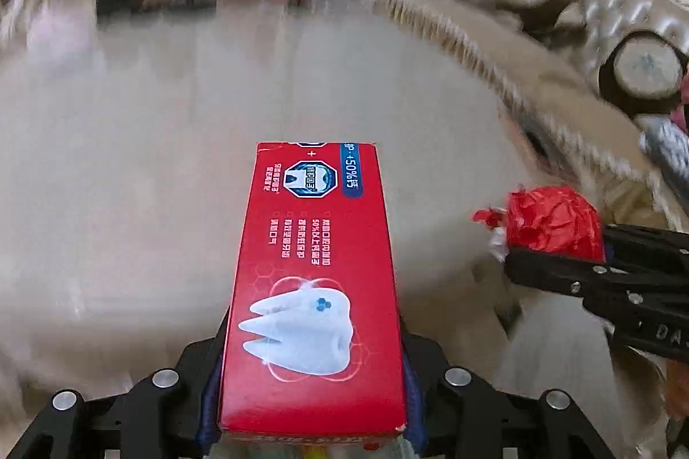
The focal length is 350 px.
> how wide would u say the red toothpaste box is
Around 45 mm
> Find the distance between the red toothpaste box and the camera.
Around 80 mm
